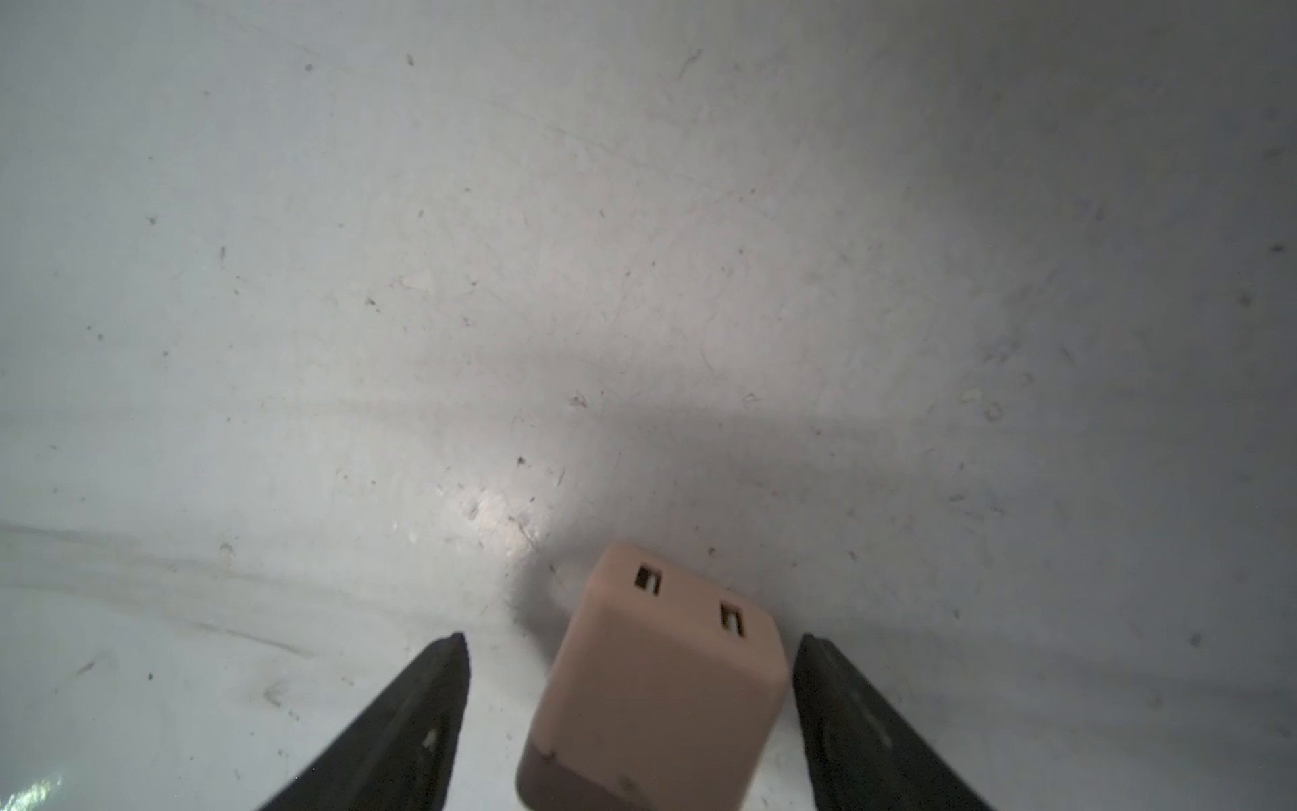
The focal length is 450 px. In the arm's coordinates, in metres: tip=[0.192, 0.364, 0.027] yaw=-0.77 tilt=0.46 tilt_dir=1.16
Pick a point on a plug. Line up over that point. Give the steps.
Plug: at (669, 680)
Going straight down, the gripper lands at: (636, 664)
Gap right in the picture ≈ 0.009 m
Gap up in the picture ≈ 0.006 m, ignoring height (the point only appears below the landing spot because of the viewpoint)
Picture right, in the arm's axes = (cos(yaw), sin(yaw)) = (cos(-0.77), sin(-0.77)) = (0.718, -0.696)
Picture up, in the arm's axes = (-sin(yaw), cos(yaw)) = (0.696, 0.718)
Move = gap right · picture right + gap up · picture up = 0.009 · (0.718, -0.696) + 0.006 · (0.696, 0.718) = (0.011, -0.002) m
Goal = tip + move = (0.192, 0.364) + (0.011, -0.002) = (0.203, 0.362) m
Length of the move = √(0.011² + (-0.002)²) = 0.011 m
Lined up to begin with (within 0.02 m)? 0.011 < 0.02, so yes
